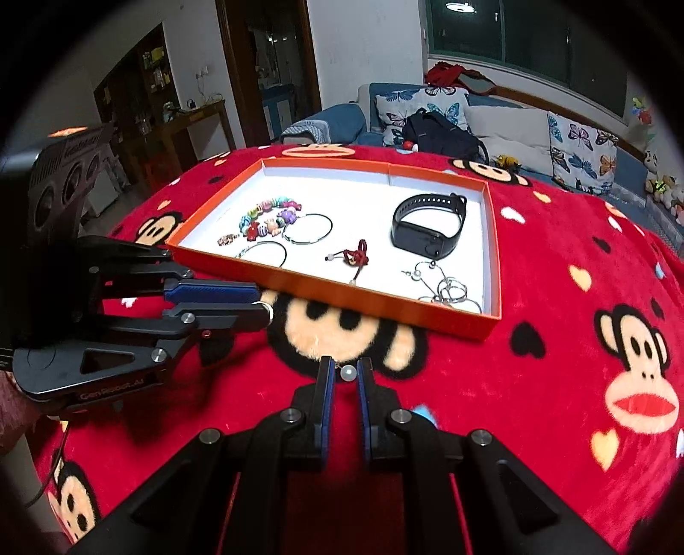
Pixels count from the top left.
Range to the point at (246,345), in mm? It's roughly 174 mm from the lens.
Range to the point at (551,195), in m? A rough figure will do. About 0.28 m from the camera.
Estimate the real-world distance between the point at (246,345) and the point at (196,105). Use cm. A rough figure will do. I'd say 282 cm.
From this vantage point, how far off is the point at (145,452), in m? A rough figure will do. 0.12 m or so.
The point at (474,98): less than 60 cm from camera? No.
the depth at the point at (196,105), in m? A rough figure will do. The point at (196,105) sits about 1.76 m away.
